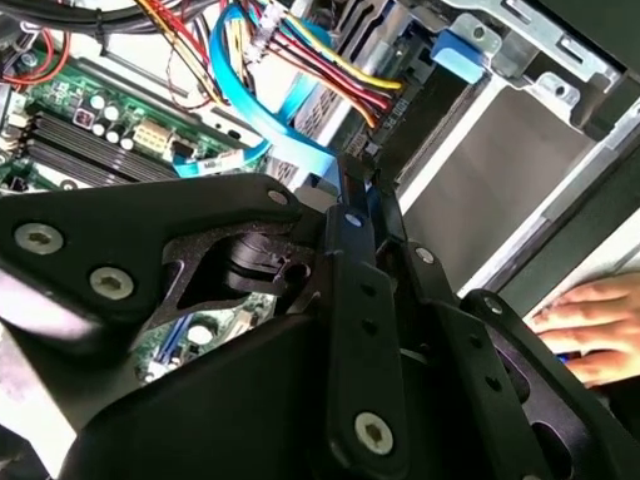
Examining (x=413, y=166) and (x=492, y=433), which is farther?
(x=413, y=166)

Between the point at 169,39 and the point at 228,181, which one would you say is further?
the point at 169,39

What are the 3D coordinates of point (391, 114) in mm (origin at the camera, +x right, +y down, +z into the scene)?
(23, -40, 158)

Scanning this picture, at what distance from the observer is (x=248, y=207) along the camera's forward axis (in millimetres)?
104

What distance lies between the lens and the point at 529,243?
183 mm

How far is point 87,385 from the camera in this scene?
0.224 feet

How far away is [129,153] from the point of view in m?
0.309

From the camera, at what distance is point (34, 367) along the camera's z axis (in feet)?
0.217

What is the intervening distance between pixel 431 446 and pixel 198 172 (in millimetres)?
223

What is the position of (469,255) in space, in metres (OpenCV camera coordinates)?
(0.072, 0.007, 0.240)

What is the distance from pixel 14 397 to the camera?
0.072m

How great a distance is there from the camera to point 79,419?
6.4 cm

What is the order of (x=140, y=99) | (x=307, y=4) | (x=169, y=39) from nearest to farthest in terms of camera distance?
(x=169, y=39) → (x=307, y=4) → (x=140, y=99)

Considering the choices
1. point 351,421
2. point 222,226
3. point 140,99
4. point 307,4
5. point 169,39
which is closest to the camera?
point 351,421

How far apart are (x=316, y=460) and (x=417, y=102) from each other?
131 mm

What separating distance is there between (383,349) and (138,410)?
0.126ft

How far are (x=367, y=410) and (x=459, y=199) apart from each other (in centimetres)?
21.9

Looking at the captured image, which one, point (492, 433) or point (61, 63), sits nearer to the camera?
point (492, 433)

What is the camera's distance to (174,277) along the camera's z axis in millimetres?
94

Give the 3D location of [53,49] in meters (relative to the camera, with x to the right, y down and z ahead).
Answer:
(-0.153, -0.109, 0.278)

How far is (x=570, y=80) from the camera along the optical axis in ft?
0.522

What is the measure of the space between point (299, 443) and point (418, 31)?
13.7 centimetres

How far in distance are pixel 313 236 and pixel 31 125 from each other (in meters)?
0.258
